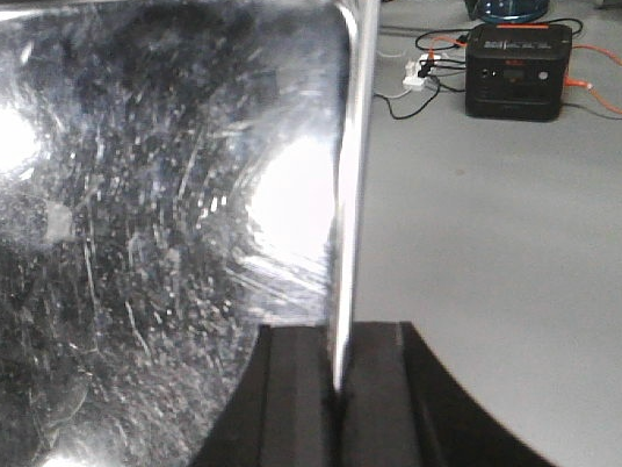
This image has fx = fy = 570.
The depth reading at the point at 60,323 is 6.7 inches.
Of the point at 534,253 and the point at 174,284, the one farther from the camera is the point at 534,253.
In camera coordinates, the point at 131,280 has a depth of 6.5 inches.
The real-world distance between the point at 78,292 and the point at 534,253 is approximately 53.0 inches.
